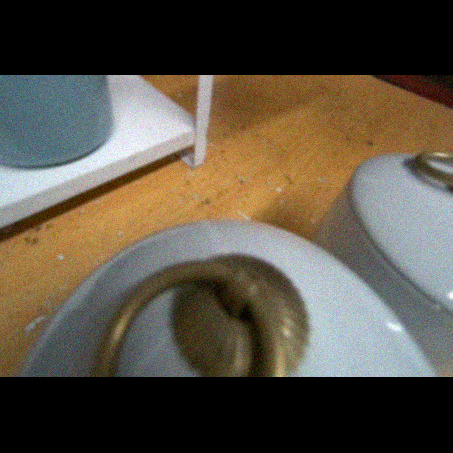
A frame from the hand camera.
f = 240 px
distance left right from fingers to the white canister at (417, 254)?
About 6 cm right.
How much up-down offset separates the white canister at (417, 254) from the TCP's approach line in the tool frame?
Estimate: 4 cm up.
